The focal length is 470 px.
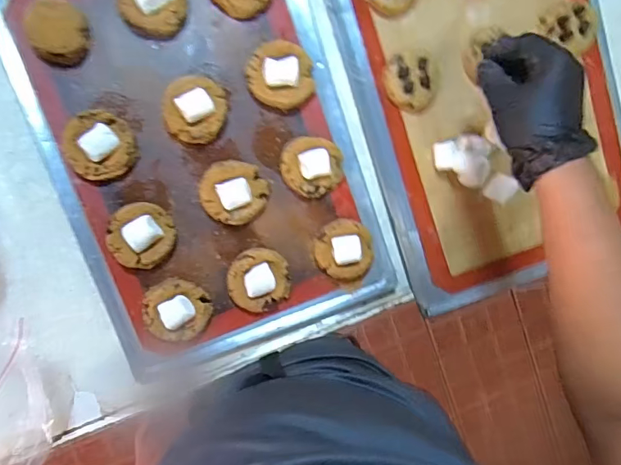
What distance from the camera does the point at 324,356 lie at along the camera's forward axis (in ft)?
1.622

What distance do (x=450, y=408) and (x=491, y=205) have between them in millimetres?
1125

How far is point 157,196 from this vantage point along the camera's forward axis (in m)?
0.531

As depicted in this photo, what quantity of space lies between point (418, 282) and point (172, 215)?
309mm

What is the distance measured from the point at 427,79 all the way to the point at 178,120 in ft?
0.959

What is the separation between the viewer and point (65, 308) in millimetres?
509

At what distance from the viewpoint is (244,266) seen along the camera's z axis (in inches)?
20.75

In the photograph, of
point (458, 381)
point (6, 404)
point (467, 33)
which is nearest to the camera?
point (6, 404)

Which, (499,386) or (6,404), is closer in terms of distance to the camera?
(6,404)

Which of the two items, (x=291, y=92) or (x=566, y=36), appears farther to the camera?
(x=566, y=36)

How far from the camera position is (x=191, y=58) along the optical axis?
542 millimetres

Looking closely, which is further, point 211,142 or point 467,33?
point 467,33

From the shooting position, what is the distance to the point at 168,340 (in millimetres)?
517

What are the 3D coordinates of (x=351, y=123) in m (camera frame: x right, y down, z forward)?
(0.048, -0.128, 0.582)

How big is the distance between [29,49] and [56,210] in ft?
0.550

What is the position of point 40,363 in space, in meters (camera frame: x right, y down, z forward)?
(-0.303, 0.148, 0.500)

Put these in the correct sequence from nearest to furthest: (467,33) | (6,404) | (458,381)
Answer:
(6,404)
(467,33)
(458,381)

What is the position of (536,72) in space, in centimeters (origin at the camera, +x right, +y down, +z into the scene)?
(19.9, -13.9, 44.1)

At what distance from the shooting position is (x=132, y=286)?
52.0cm

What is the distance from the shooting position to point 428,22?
60.1cm

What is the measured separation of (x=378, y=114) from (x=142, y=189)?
0.953ft

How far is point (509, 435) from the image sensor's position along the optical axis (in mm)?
1522

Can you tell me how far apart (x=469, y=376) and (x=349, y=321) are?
3.664ft
